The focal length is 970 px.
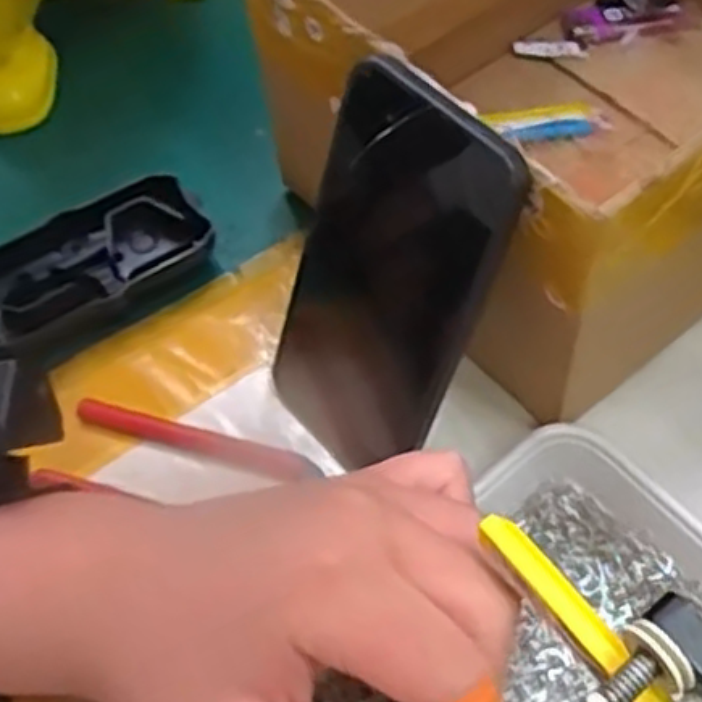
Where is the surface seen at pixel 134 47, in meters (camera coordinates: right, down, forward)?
(-0.124, -0.176, 0.572)

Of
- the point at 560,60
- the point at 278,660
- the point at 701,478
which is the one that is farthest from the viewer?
the point at 560,60

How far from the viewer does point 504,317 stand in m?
0.355

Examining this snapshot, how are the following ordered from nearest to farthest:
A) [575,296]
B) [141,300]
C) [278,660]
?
1. [278,660]
2. [575,296]
3. [141,300]

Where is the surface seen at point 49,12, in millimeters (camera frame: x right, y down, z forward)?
(-173, -197, 577)

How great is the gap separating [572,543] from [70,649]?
0.583 ft

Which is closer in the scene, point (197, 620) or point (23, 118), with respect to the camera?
point (197, 620)

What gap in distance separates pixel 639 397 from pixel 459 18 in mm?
210

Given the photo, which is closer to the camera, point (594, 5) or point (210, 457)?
point (210, 457)

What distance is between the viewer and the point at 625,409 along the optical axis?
409 mm

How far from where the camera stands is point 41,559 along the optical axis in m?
0.317

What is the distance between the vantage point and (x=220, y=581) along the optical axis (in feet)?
0.909

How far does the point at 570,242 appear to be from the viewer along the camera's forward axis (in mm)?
305

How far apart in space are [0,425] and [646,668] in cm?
20.9

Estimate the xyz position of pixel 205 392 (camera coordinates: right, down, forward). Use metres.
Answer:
(-0.062, 0.017, 0.439)

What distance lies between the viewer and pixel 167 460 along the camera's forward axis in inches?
16.39

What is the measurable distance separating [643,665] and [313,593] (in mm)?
86

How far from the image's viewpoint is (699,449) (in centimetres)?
39.6

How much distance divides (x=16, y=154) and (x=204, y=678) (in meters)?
0.341

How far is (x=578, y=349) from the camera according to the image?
35.1 cm

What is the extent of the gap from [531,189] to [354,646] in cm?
14.4

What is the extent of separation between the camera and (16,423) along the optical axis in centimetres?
33.6
